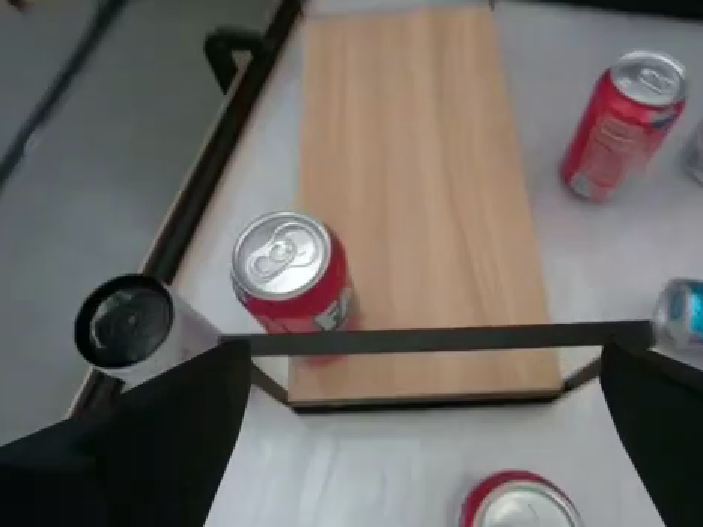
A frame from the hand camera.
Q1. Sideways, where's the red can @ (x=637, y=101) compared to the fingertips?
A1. right by 175 millimeters

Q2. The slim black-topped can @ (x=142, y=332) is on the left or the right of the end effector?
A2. left

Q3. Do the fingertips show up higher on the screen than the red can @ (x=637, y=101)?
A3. no

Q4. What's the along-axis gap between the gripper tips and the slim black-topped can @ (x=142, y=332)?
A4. approx. 134 millimeters

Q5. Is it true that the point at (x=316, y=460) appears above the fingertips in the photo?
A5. no

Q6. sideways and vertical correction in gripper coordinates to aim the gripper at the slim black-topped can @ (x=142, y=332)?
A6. left by 135 millimeters / down by 61 millimeters

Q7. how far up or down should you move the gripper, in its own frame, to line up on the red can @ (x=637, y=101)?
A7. up by 54 millimeters

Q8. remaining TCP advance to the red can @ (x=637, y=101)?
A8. approx. 269 millimeters

